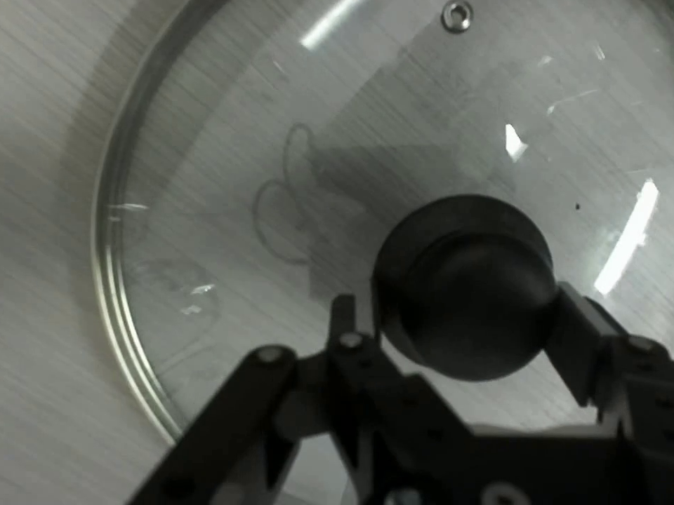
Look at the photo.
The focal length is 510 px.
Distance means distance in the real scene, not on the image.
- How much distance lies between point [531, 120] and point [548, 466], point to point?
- approx 5.4in
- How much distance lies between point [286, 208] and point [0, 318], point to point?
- approx 4.6in
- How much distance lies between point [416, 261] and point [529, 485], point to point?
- approx 3.2in
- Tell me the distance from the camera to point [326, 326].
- Point [326, 326] sits about 8.1in away.
